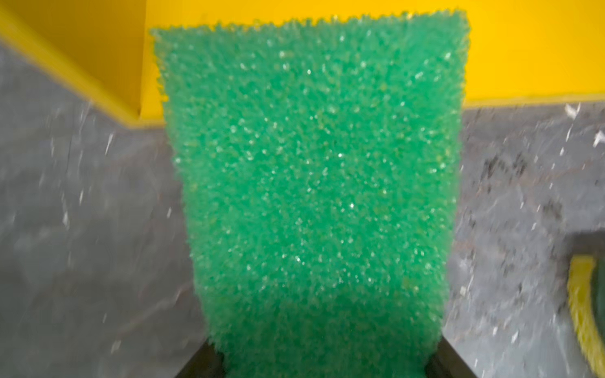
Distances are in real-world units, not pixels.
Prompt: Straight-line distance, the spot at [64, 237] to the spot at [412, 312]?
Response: 179 mm

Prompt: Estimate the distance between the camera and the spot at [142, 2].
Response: 167 mm

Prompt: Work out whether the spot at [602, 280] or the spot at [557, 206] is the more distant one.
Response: the spot at [557, 206]

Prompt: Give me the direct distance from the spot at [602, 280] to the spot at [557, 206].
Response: 44 mm

